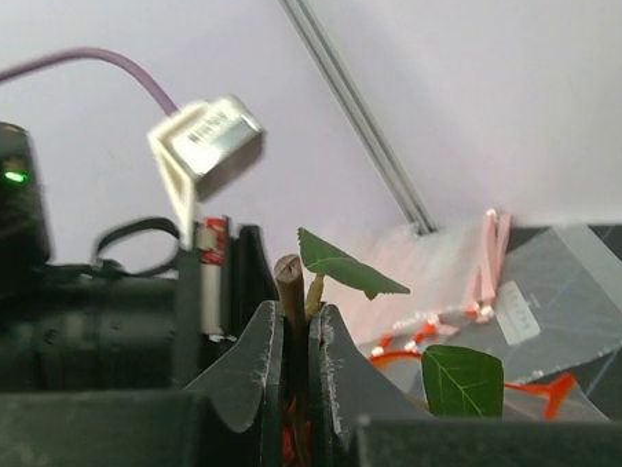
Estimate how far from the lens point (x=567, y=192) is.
about 734 mm
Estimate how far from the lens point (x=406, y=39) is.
about 777 mm
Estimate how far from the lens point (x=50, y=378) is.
about 214 mm
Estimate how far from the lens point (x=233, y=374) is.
about 92 mm
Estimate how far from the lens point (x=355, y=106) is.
about 931 mm
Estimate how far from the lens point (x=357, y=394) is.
about 83 mm
